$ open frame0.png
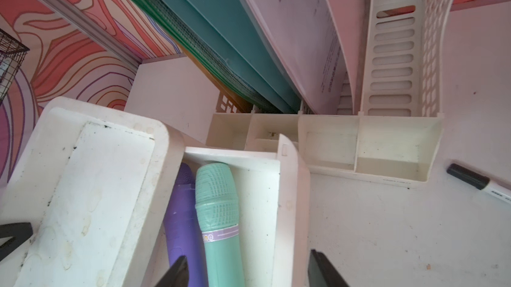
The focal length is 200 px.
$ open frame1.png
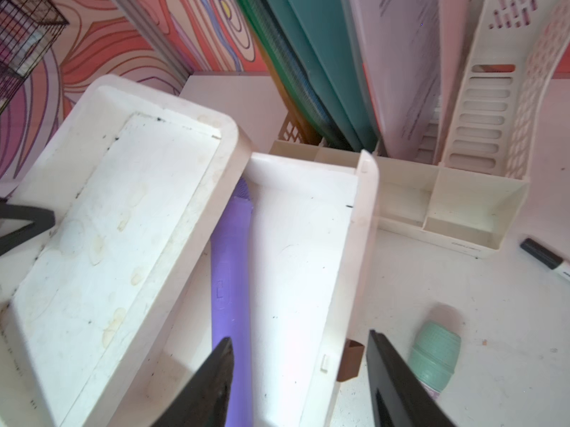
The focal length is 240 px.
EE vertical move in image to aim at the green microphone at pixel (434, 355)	Down.
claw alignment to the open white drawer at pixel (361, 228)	Right: 4.0 cm; up: 0.8 cm.
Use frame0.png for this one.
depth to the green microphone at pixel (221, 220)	19.4 cm.
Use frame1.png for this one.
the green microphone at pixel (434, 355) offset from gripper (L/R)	Right: 15.0 cm.
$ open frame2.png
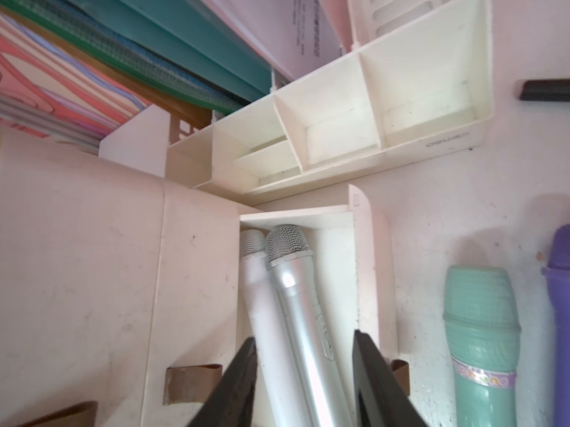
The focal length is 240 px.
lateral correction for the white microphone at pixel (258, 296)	Left.
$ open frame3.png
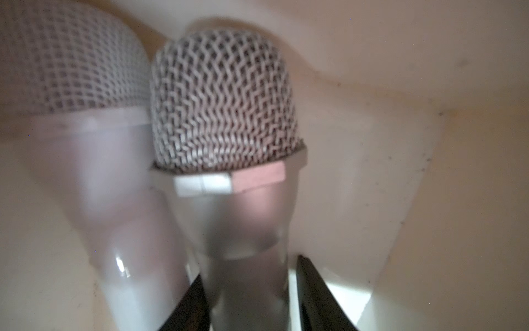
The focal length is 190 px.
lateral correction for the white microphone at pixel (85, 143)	Left: 5.1 cm.
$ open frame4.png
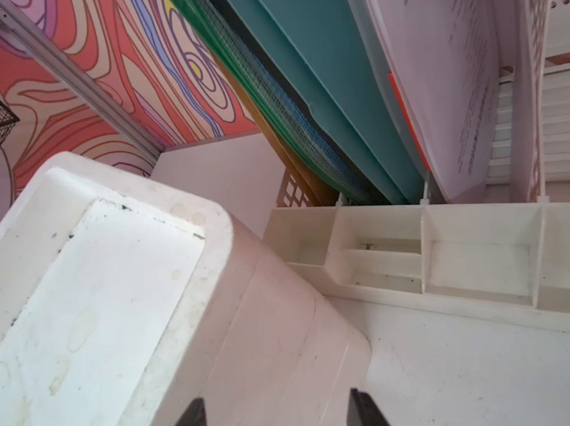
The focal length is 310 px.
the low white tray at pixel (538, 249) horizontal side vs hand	Right.
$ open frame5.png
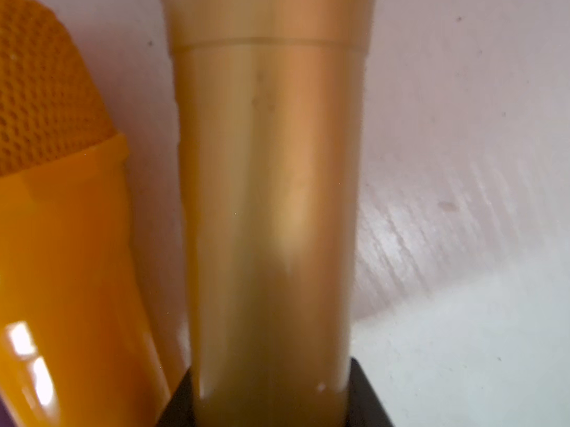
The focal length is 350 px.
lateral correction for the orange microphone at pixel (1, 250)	Left.
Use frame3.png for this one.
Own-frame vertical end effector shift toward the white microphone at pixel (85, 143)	Up.
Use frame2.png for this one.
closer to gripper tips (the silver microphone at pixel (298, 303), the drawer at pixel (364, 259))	The drawer.
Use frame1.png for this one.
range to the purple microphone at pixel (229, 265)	21.7 cm.
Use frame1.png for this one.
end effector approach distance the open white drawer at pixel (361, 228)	7.7 cm.
